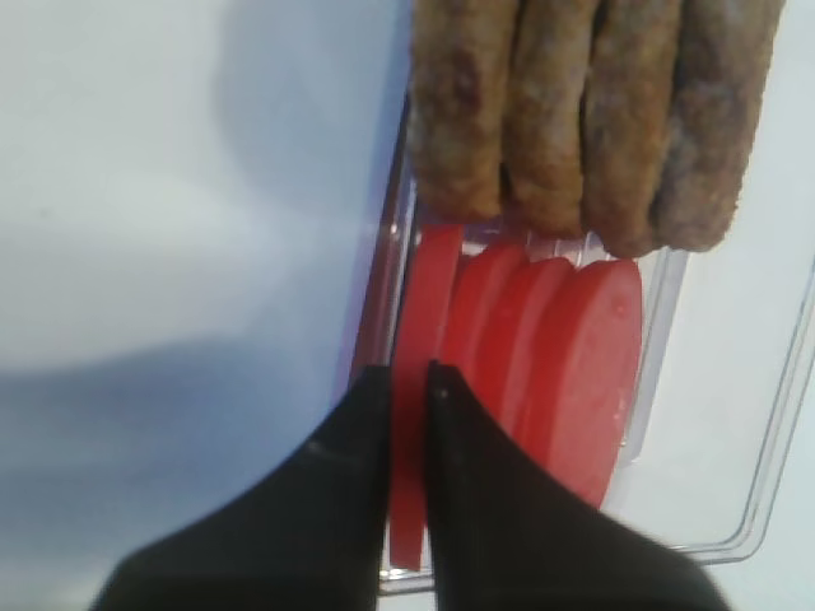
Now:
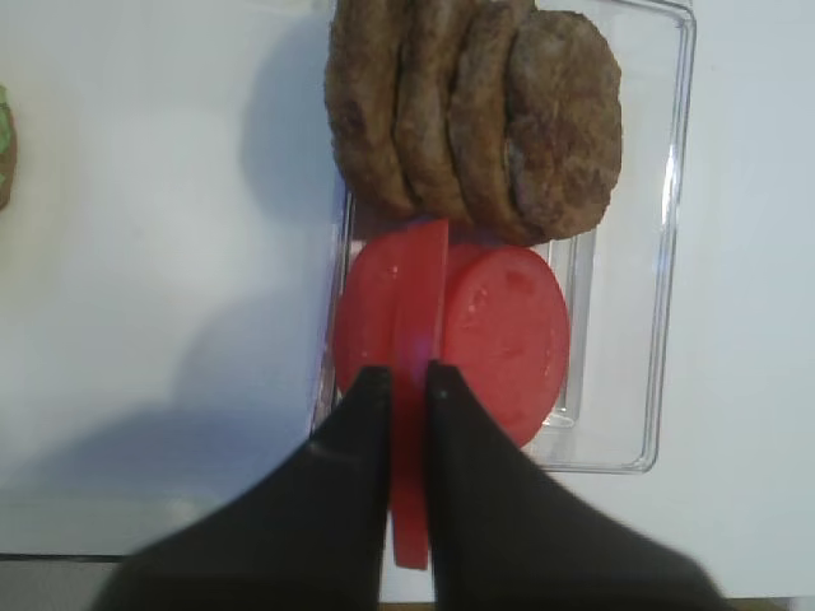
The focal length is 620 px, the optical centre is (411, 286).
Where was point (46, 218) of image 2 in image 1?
out of view
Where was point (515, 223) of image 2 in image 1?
[644, 239]
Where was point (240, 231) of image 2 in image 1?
[213, 214]
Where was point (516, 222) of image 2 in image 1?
[646, 238]
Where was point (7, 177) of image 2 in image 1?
out of view
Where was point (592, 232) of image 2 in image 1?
hidden
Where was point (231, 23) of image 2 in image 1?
out of view
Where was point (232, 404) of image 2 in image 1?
[199, 464]
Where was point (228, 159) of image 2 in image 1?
[195, 98]
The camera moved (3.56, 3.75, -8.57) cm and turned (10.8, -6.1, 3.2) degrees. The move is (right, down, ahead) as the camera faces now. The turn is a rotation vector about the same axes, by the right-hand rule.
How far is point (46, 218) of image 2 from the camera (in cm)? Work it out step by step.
Match in image 1: out of view, so can't triangulate
Estimated depth ≈ 23.6 cm
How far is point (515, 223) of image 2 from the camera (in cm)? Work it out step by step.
Match in image 1: (644, 239)
Lens distortion: small
Without the rotation = (644, 239) rotated by (-10.8, 6.1, -3.2) degrees = (723, 341)
Disparity in x = 723 - 515 = 208 px
Pixels from centre = 723 - 411 = 312 px
Depth = (focal length · move right - pixels from centre · move ahead) / disparity = (620 · 3.56 - 312 · (-8.57)) / 208 = (2207.2 - (-2673.84)) / 208 = 4881.04 / 208 = 23.5 cm
